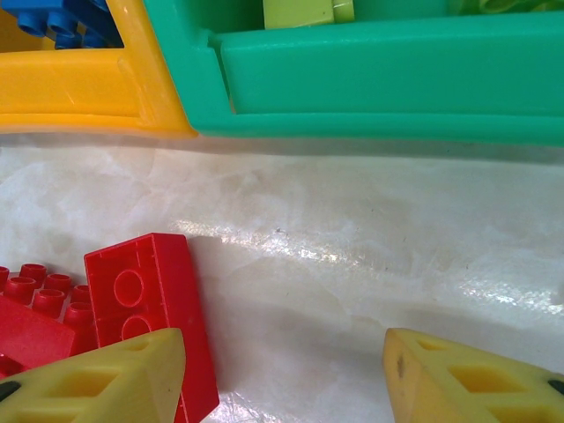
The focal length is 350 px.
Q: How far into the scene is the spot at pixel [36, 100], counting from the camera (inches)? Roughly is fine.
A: The camera is 5 inches from the spot at pixel [36, 100].
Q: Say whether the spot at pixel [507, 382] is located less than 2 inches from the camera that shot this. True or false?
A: false
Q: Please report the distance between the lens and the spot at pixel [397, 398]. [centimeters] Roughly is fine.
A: Maybe 8 centimeters.
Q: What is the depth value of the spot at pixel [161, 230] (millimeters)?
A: Approximately 144 millimeters.
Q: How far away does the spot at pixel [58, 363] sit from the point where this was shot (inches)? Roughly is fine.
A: Approximately 3 inches.
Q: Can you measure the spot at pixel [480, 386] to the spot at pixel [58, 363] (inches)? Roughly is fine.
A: Just about 3 inches.
